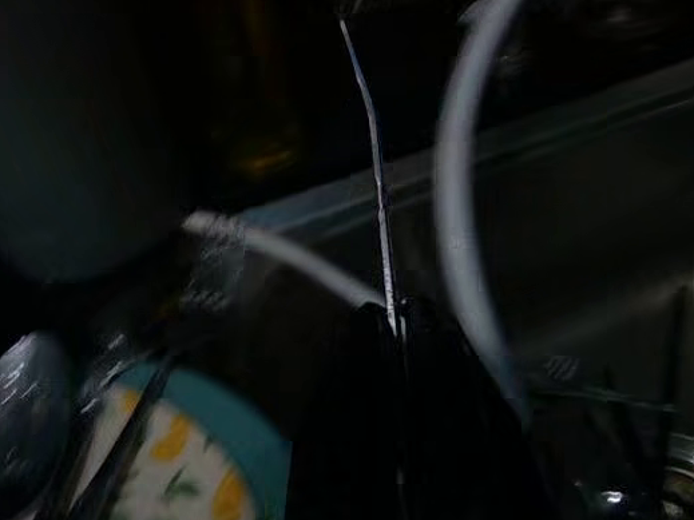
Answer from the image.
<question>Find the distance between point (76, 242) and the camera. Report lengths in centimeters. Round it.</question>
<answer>~27 centimeters</answer>
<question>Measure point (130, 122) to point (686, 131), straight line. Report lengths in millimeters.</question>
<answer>~398 millimeters</answer>
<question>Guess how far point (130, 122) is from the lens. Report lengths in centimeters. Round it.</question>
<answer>~26 centimeters</answer>
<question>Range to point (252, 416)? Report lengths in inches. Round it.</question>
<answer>~7 inches</answer>
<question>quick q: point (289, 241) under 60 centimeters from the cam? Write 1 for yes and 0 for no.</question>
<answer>1</answer>
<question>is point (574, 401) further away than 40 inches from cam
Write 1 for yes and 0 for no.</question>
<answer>0</answer>
